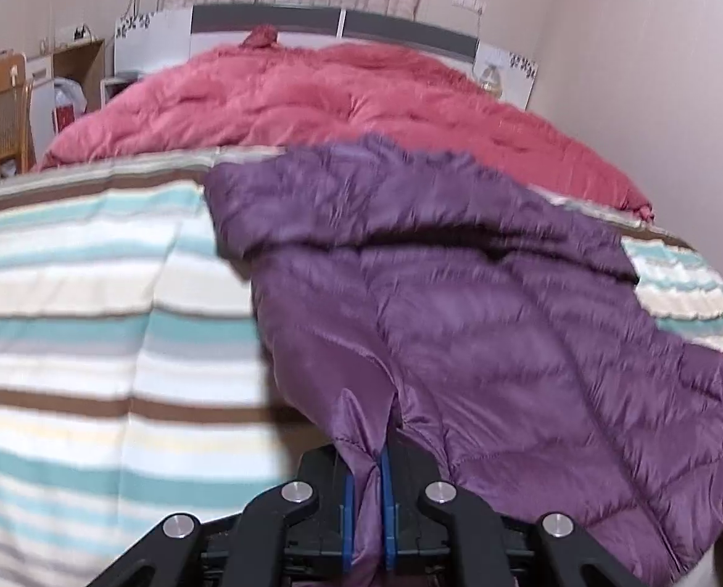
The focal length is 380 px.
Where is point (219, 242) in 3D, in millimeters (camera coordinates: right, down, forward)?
(-129, -48, 328)

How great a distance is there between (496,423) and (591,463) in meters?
0.07

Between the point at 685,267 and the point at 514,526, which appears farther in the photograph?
the point at 685,267

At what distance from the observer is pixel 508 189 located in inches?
16.68

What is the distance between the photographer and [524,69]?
2.24m

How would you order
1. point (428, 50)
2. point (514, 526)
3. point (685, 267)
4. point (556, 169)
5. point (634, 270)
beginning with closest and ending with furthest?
1. point (514, 526)
2. point (634, 270)
3. point (685, 267)
4. point (556, 169)
5. point (428, 50)

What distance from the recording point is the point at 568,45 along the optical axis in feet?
6.26

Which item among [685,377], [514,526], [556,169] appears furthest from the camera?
[556,169]

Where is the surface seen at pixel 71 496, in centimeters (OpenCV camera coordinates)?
(-16.9, 11.2, 14.8)

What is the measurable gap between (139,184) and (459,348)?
0.42 m

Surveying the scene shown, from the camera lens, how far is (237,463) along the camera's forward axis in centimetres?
18.2

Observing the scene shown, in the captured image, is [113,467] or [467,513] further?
[113,467]

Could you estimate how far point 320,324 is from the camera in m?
0.20

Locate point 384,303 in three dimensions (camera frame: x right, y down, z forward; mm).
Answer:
(16, 7, 266)

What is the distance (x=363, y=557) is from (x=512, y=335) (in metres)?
0.21

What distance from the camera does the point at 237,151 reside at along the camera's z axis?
1.660 ft

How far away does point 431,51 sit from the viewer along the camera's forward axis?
2111 mm

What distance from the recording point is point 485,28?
210.4 centimetres

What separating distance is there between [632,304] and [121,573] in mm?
453

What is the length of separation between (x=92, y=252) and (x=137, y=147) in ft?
1.29

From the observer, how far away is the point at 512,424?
0.20m

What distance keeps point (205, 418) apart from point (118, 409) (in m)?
0.06

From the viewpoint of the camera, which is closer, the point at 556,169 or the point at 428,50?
the point at 556,169
